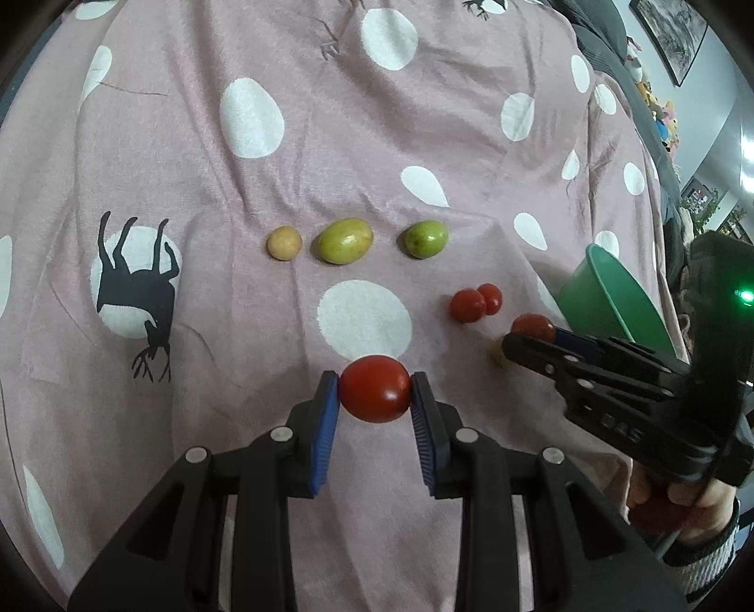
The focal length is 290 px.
Q: To bring the yellow-green fruit at (344, 243) to the green bowl at (603, 302), is the motion to the right or to the left in the image?
A: right
Q: From where the camera sits, is the green bowl at (603, 302) farther or closer than the red tomato at (372, 385)?
A: farther
Q: In comparison with the green bowl at (603, 302), is the green fruit at (425, 237) positioned left or right in the photo?
A: left
Q: With respect to the image's vertical axis, is the red tomato at (372, 385) displaced down or up from the yellow-green fruit at (344, 243)?
A: down
Q: Considering only the vertical axis of the image, is the green fruit at (425, 237) down or up from the red tomato at (372, 385)?
A: up
